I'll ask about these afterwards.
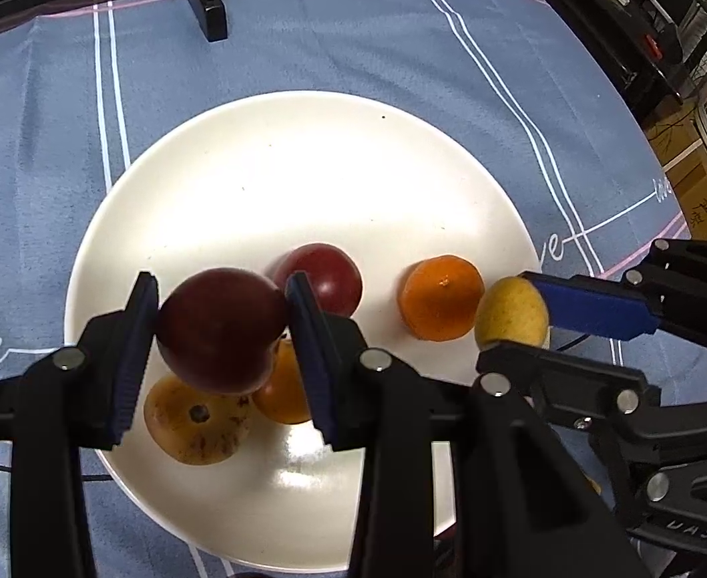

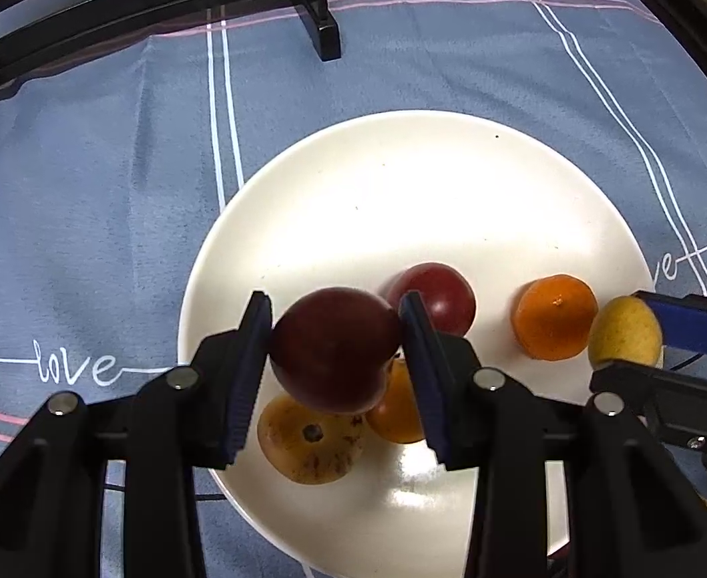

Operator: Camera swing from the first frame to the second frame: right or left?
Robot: left
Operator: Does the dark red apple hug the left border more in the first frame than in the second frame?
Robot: yes
